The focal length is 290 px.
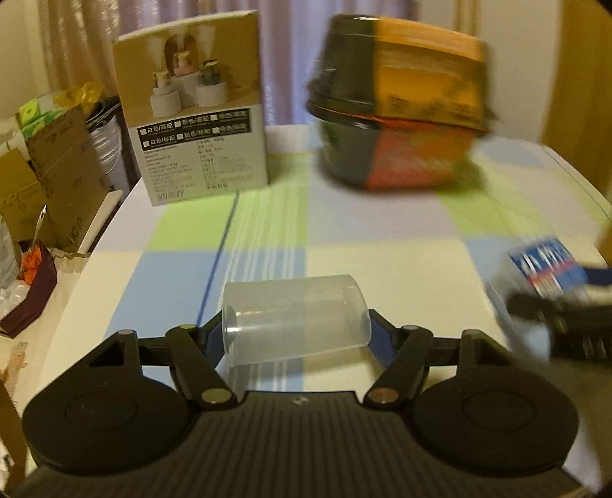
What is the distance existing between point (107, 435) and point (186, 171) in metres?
0.26

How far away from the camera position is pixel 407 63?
186mm

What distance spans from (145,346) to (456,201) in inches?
11.97

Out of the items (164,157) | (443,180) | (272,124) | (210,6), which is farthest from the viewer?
(272,124)

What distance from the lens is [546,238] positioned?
22.9cm

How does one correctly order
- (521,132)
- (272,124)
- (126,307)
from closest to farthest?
(126,307) < (521,132) < (272,124)

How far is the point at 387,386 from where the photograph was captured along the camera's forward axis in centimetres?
6.4

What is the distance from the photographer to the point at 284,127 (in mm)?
423

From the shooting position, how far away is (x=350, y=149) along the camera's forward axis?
0.25 meters

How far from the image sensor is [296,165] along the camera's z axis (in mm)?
329

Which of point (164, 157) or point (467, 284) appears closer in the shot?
point (467, 284)

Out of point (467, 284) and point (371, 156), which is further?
point (371, 156)

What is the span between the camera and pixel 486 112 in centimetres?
20.6

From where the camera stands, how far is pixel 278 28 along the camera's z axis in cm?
93.6

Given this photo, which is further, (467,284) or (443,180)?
(443,180)

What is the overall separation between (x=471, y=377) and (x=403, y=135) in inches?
8.45

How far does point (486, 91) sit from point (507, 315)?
0.20m

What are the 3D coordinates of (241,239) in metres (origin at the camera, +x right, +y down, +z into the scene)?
(-0.050, -0.004, 0.238)

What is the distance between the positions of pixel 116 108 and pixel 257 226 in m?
1.19

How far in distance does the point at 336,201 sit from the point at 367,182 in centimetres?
3.7

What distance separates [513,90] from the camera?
19.23 inches

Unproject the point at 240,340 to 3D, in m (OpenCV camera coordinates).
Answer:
(-0.026, 0.042, 0.118)

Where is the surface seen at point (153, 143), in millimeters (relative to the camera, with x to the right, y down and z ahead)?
(-139, -95, 232)
